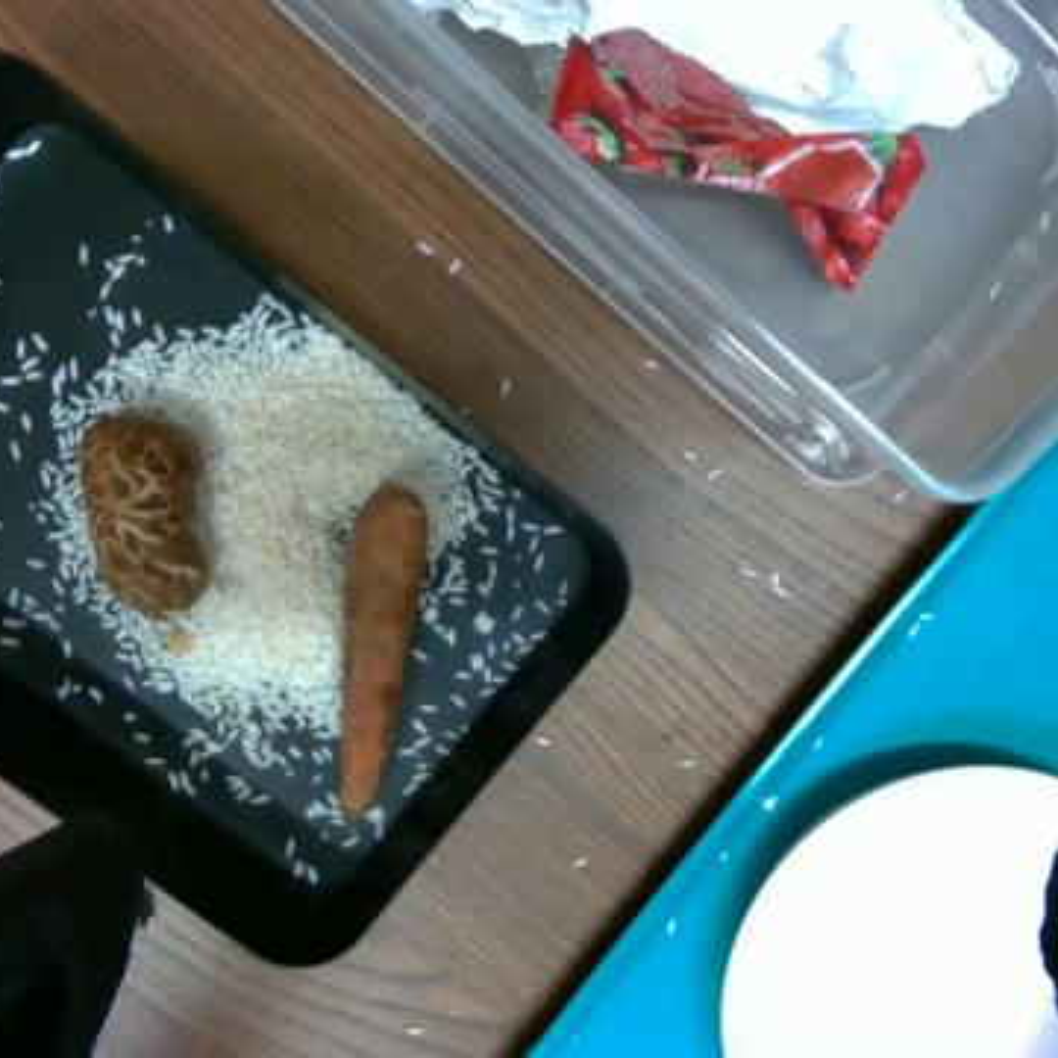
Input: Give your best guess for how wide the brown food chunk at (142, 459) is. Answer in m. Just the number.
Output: 0.033
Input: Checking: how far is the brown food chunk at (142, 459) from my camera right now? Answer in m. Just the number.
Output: 0.309
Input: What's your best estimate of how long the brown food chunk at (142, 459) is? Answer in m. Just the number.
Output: 0.067
